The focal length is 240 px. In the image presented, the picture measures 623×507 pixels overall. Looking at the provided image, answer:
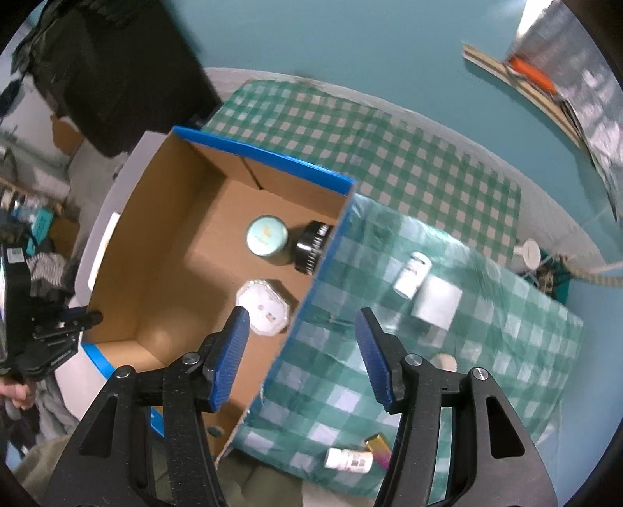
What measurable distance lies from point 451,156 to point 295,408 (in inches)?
30.80

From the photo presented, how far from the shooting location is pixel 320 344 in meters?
0.264

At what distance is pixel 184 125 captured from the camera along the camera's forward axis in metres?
0.932

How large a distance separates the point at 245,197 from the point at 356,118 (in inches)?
22.31

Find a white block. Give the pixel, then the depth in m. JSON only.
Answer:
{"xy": [437, 302], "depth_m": 0.231}

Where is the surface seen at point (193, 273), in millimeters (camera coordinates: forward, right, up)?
(301, -146, -28)

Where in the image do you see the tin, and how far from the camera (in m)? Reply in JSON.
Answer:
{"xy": [267, 235], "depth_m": 0.232}

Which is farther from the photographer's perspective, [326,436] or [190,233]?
[190,233]

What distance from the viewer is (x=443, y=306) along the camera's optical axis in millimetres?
229

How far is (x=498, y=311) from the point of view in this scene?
0.237m

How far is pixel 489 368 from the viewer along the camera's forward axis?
22.3cm

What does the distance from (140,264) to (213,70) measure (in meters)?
1.017

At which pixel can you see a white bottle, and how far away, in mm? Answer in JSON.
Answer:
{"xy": [412, 273], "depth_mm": 243}

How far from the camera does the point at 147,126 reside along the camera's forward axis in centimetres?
74.8

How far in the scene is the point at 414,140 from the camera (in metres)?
0.638

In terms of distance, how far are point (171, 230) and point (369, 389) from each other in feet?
1.096

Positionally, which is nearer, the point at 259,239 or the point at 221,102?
the point at 259,239

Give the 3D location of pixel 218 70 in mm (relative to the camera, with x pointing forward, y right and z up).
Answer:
(799, -375, 812)

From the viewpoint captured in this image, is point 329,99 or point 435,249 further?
point 329,99

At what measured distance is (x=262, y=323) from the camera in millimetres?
257
